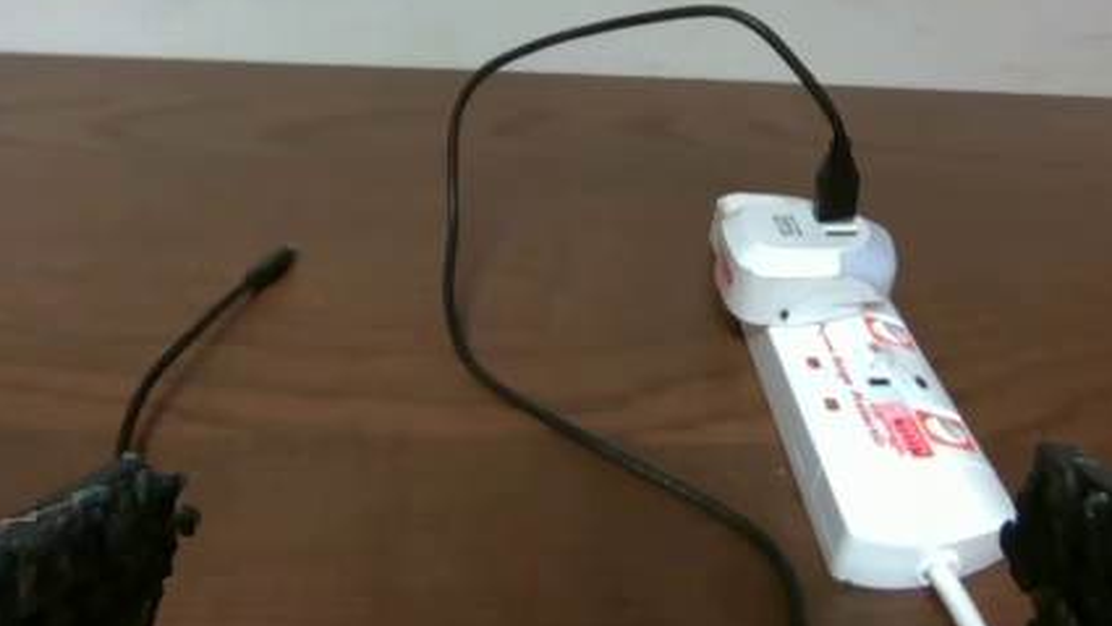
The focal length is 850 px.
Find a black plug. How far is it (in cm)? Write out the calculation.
Location: (838, 176)
Endpoints: (835, 220), (842, 133)
Size in the image = sqrt((842 - 835)**2 + (220 - 133)**2) = 87 px
Physical size ~ 3.5 cm
Depth = focal length * physical size / size in the image = 850 * 3.5 / 87 = 34.2 cm
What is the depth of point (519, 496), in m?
0.295
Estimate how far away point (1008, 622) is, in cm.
25.5
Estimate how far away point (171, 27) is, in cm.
57.8
